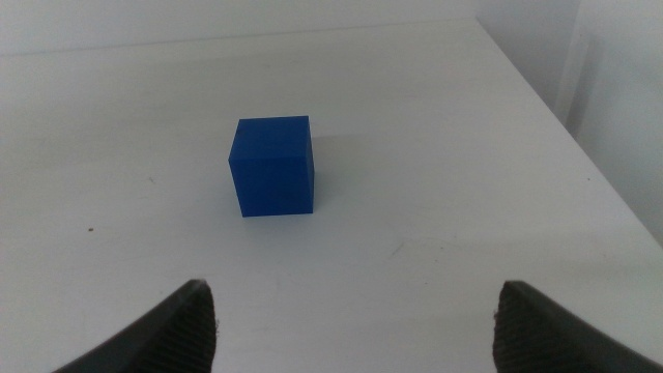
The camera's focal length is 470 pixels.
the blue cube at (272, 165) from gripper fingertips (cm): 19.5
